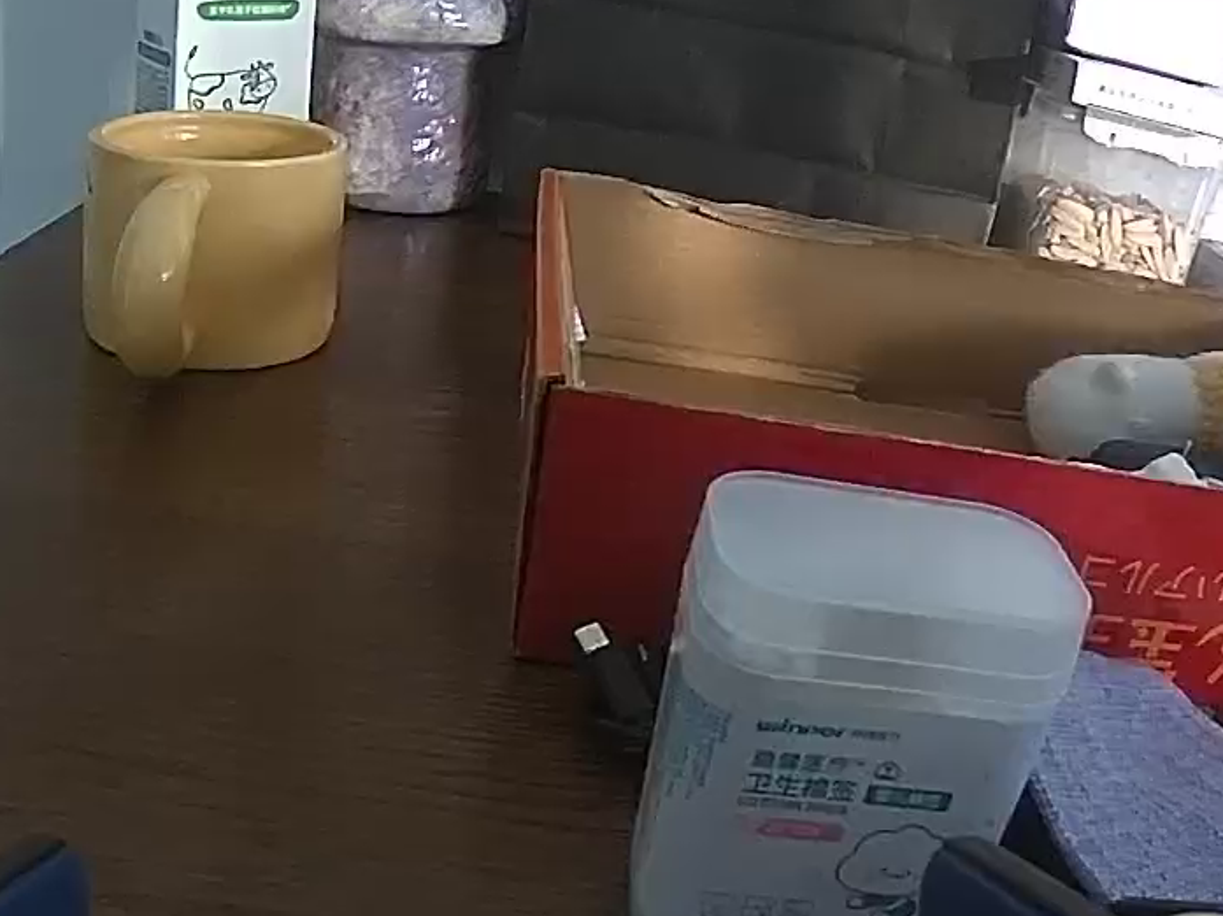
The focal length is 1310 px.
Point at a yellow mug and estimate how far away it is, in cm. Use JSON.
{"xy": [207, 207], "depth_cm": 41.7}
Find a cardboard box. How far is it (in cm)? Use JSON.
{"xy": [704, 341], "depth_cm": 50.4}
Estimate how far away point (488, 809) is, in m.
0.265
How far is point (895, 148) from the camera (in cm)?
62.9
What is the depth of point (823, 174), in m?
0.640
